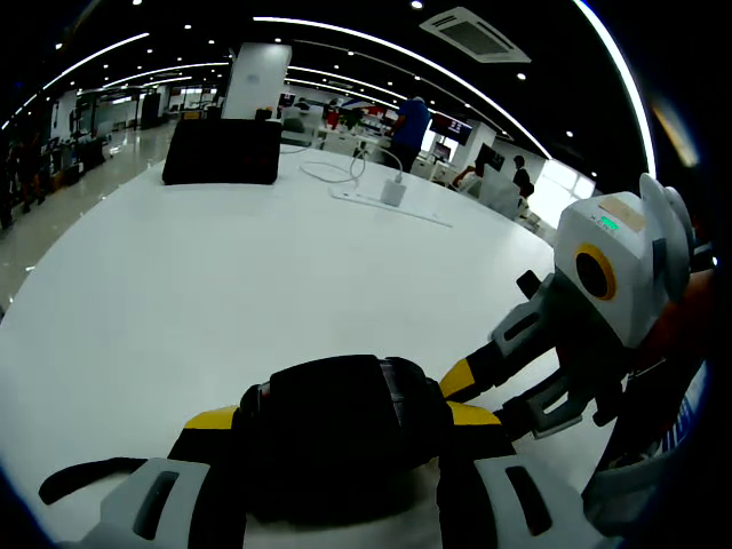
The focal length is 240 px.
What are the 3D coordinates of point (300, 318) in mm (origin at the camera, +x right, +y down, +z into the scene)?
(-42, 24, 196)

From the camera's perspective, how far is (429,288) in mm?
289

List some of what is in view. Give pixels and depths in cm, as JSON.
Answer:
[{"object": "black tape measure", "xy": [343, 429], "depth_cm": 5.8}]

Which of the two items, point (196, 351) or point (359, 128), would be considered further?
point (359, 128)

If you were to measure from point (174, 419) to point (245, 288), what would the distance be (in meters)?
0.13

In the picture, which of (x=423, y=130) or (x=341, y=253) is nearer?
(x=341, y=253)

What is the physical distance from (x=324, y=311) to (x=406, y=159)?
3144 millimetres

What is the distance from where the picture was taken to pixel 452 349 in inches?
8.61

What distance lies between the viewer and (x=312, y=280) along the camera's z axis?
0.24 m

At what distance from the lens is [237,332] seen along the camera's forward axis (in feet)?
0.55

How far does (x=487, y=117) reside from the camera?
4248 mm

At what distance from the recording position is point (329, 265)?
0.27 meters

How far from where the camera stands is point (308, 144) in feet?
8.62

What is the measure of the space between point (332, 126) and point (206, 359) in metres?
3.92

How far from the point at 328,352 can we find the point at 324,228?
20.3 cm

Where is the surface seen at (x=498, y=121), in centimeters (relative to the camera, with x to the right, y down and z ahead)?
(367.1, -420.5, 416.4)

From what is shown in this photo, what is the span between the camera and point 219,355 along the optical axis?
14.7 cm

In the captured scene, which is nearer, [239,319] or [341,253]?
[239,319]
